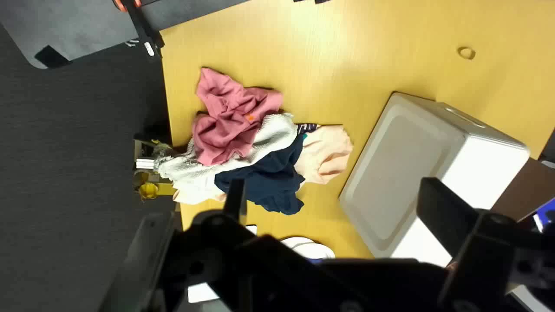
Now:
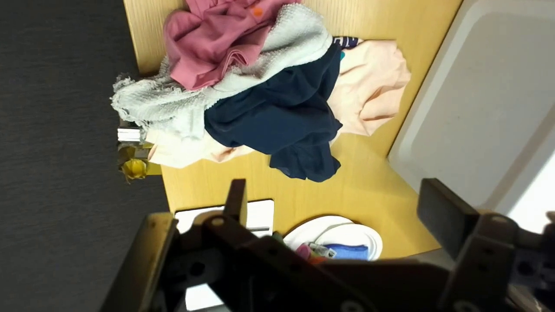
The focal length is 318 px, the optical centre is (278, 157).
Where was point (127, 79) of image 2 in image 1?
[169, 156]
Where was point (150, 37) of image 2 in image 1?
[181, 126]
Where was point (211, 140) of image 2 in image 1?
[217, 189]
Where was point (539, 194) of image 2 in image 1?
[411, 237]
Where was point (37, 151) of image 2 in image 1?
[61, 167]
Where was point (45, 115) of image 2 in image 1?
[71, 138]
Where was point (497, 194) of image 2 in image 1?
[390, 235]
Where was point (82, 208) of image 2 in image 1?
[94, 215]
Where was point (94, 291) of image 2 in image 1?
[98, 287]
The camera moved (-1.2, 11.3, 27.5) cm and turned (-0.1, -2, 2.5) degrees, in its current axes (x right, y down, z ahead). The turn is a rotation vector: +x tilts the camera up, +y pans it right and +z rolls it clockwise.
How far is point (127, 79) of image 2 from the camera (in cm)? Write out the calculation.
Match in image 1: (169, 156)
Lens distortion: small
With the camera's turn undone = (169, 156) rotated by (0.1, 2, -2.5) degrees = (181, 160)
Disparity in y = 160 - 79 = 81 px
Pixels from centre = 160 - 157 = 3 px
Depth = (focal length * move down - pixels from centre * move ahead) / disparity = (318 * 11.3 - 3 * 27.5) / 81 = (3593.4 - 82.5) / 81 = 3510.9 / 81 = 43.3 cm
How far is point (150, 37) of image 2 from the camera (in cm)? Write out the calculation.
Match in image 1: (181, 126)
Lens distortion: small
With the camera's turn undone = (181, 126) rotated by (0.1, 2, -2.5) degrees = (192, 130)
Disparity in y = 130 - 37 = 93 px
Pixels from centre = 130 - 157 = -27 px
Depth = (focal length * move down - pixels from centre * move ahead) / disparity = (318 * 11.3 - (-27) * 27.5) / 93 = (3593.4 - (-742.5)) / 93 = 4335.9 / 93 = 46.6 cm
